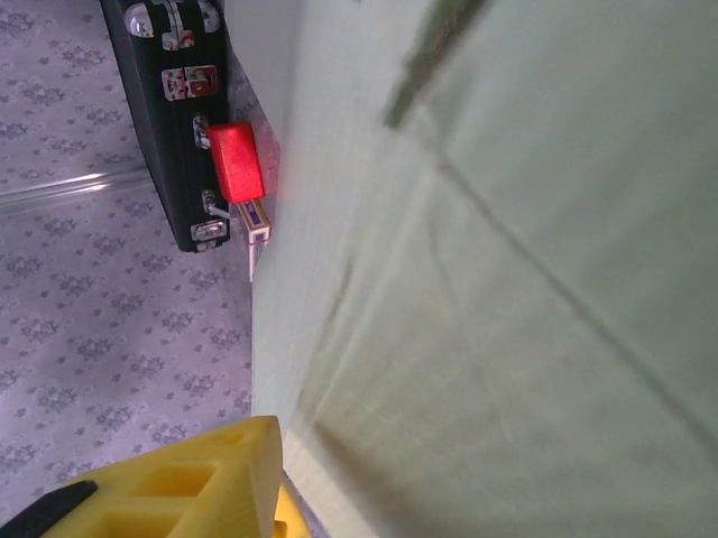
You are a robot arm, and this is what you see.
I want to know how far pixel (347, 129) is from the camera. Use a full sentence.
Answer:
The distance between the lens and pixel (347, 129) is 19.3 cm.
I want to know how far pixel (473, 287) is from the camera. Use a full sentence.
Answer:
The distance between the lens and pixel (473, 287) is 14.0 cm.
I want to know how far pixel (598, 198) is from the camera. Use a full sentence.
Answer:
The distance between the lens and pixel (598, 198) is 10.8 cm.
I want to know how far pixel (125, 66) is from the camera. Use a full sentence.
Answer:
The distance between the lens and pixel (125, 66) is 41.7 cm.
